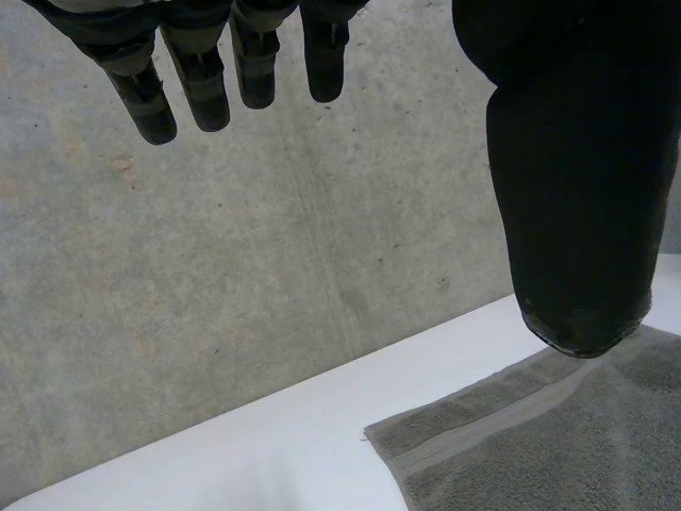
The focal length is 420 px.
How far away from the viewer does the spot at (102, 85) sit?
57.8 centimetres
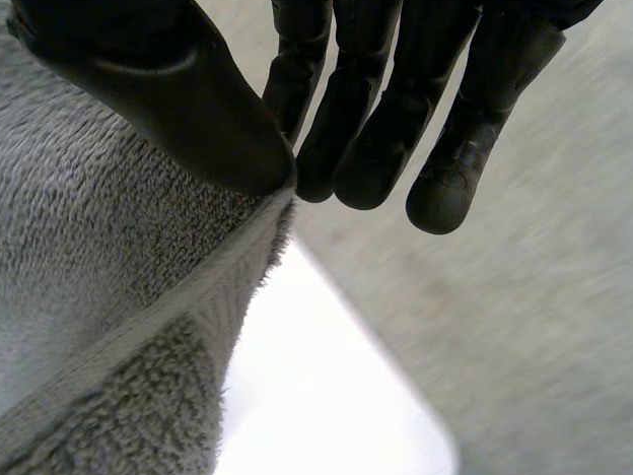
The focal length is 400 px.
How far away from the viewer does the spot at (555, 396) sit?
64.6 centimetres
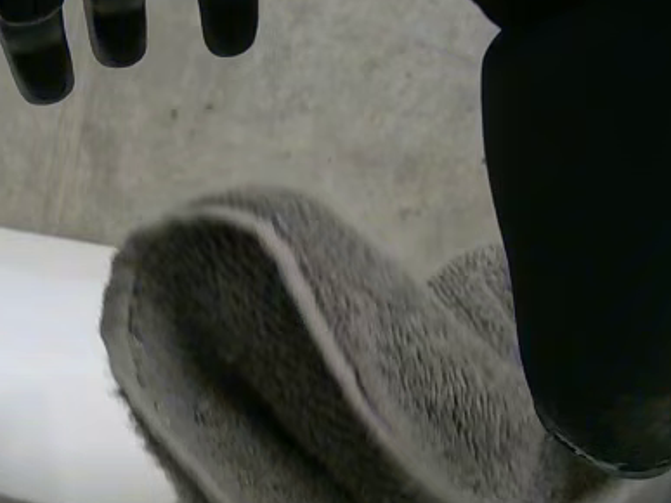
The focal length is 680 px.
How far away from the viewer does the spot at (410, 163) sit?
85.3 centimetres
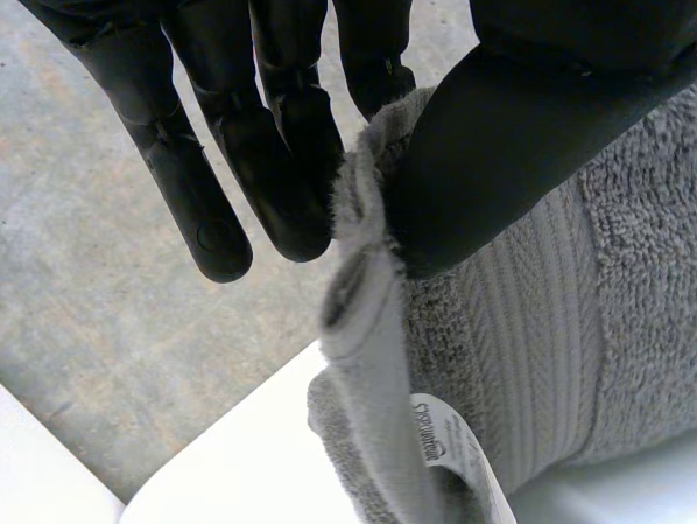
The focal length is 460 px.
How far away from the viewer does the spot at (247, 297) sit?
59.8 centimetres
